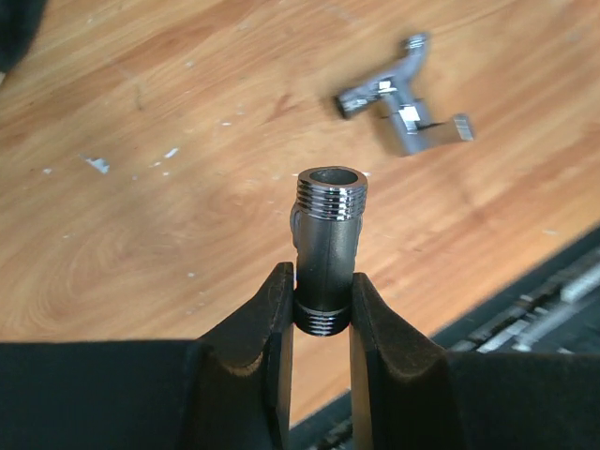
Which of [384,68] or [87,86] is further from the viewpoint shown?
[384,68]

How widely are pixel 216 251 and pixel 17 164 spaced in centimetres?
12.3

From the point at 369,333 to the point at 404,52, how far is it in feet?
0.766

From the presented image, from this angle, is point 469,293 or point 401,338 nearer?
point 401,338

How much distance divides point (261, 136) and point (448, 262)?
6.54 inches

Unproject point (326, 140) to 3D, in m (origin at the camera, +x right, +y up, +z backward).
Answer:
(0.018, 0.056, -0.270)

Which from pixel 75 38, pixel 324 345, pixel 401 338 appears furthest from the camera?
pixel 324 345

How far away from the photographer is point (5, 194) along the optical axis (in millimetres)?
244

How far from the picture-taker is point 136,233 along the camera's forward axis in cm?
26.0

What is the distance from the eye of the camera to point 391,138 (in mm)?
277

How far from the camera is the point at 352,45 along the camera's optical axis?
0.262 m

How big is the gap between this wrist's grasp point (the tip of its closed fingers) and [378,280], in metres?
0.153

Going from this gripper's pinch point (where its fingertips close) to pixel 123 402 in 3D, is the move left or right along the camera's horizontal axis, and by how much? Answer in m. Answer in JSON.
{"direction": "left", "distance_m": 0.023}

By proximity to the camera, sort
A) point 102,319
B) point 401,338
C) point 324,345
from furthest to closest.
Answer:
point 324,345 > point 102,319 > point 401,338

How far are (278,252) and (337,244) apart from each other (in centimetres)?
16.5

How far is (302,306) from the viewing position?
0.413 feet

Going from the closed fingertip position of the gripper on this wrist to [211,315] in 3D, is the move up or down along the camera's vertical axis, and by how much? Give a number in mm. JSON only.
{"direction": "down", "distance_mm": 41}

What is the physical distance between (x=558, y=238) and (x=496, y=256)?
58mm

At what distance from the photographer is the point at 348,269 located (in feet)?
0.397

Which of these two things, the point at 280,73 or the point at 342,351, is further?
the point at 342,351

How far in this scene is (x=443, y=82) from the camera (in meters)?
0.276

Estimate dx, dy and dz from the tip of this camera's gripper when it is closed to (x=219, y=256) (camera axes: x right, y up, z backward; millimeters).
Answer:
(-62, -1, -122)

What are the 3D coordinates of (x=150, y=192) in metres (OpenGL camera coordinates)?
(-0.092, 0.020, -0.257)

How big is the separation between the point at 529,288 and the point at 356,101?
21.9cm

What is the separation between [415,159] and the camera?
28.2cm

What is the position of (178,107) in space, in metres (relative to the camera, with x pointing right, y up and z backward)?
(-0.073, 0.071, -0.251)

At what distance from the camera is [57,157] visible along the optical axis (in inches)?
9.65
